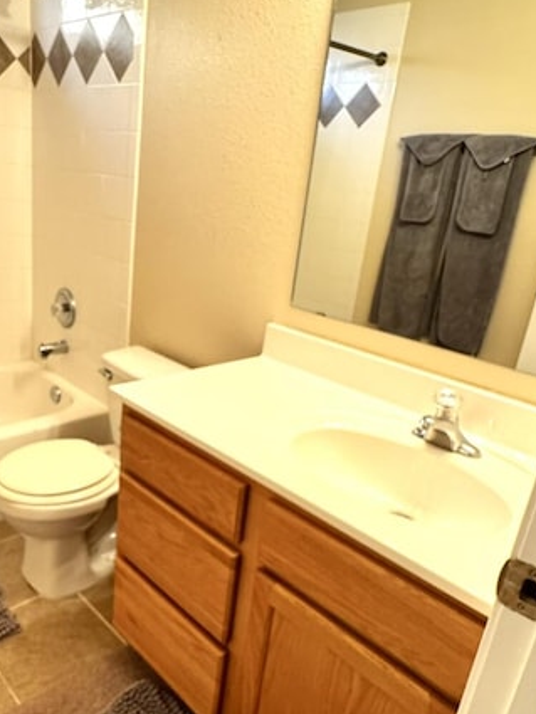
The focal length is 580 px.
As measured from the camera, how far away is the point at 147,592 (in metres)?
1.38

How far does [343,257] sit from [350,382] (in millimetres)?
305

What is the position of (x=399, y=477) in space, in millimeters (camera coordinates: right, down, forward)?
(260, 257, 1262)

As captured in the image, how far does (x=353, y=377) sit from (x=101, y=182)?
4.00 ft

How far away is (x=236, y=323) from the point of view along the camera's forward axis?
5.66ft

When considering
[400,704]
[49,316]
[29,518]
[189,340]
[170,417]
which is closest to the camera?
[400,704]

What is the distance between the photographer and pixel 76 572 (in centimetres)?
182

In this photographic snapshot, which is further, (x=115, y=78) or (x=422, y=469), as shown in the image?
(x=115, y=78)

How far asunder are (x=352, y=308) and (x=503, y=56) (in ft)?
1.88

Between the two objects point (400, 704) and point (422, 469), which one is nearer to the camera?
point (400, 704)

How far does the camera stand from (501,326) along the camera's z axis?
1274mm

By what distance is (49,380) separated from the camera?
2449 millimetres

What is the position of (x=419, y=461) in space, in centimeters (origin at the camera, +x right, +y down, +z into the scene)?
(29, 22, 124)

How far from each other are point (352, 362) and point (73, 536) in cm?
105

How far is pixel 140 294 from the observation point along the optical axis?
6.55 feet

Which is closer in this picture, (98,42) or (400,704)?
(400,704)

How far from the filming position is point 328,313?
152 cm

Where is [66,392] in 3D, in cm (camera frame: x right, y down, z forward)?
(-85, 15, 233)

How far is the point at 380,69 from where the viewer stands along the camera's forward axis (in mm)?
1369

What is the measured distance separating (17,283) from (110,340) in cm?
71

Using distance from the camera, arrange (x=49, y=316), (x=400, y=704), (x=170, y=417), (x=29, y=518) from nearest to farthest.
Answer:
(x=400, y=704) → (x=170, y=417) → (x=29, y=518) → (x=49, y=316)

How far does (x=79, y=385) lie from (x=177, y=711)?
4.30 feet

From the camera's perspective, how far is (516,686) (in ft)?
2.06
